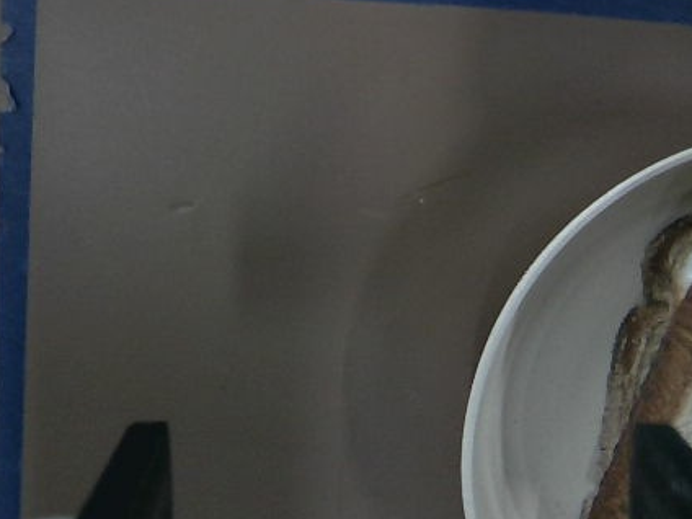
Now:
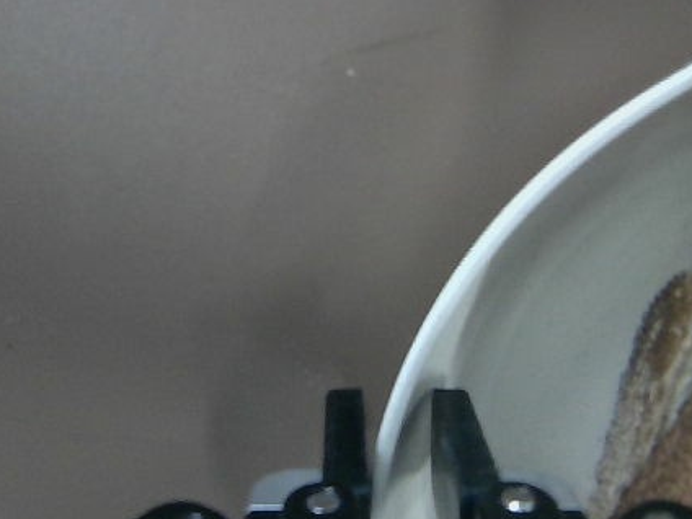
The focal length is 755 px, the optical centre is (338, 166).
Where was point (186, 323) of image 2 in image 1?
[327, 364]
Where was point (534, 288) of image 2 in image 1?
[542, 323]
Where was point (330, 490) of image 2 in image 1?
on the gripper
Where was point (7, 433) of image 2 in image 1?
[214, 447]
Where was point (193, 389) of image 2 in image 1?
[332, 408]
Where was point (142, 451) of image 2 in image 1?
[300, 453]
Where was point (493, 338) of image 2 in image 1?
[521, 356]
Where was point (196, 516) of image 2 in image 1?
on the gripper
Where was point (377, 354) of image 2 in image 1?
[447, 376]
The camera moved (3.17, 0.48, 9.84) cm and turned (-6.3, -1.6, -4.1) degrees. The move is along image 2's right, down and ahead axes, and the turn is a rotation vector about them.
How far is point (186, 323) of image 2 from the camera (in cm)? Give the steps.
In image 1: (327, 364)
Lens distortion: small
Without the rotation = (327, 364) rotated by (6.3, 1.6, 4.1) degrees = (337, 277)
Shift in x = 337 - 186 = 151 px
Pixels from centre = 337 - 338 = -1 px
Depth = (focal length * move right - pixels from centre * move ahead) / shift = (755 * 3.17 - (-1) * 9.84) / 151 = (2393.35 - (-9.84)) / 151 = 2403.19 / 151 = 15.9 cm
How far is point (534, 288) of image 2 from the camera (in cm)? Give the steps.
In image 1: (542, 323)
Lens distortion: small
Without the rotation = (542, 323) rotated by (6.3, 1.6, 4.1) degrees = (552, 254)
Shift in y = 254 - 288 = -34 px
Pixels from centre = 254 - 166 = 88 px
Depth = (focal length * move down - pixels from centre * move ahead) / shift = (755 * 0.48 - 88 * 9.84) / (-34) = (362.4 - 865.92) / (-34) = -503.52 / (-34) = 14.8 cm
